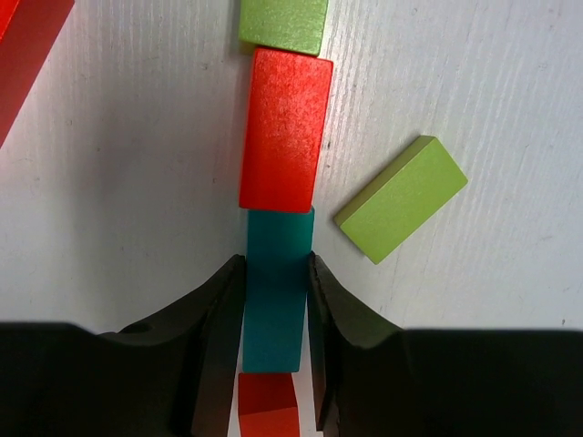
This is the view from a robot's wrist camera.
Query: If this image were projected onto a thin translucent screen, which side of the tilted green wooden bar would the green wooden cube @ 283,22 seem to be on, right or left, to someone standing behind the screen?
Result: right
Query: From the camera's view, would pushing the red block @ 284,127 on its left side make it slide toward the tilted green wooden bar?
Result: yes
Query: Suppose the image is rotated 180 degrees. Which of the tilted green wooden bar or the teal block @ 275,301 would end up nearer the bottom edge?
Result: the tilted green wooden bar
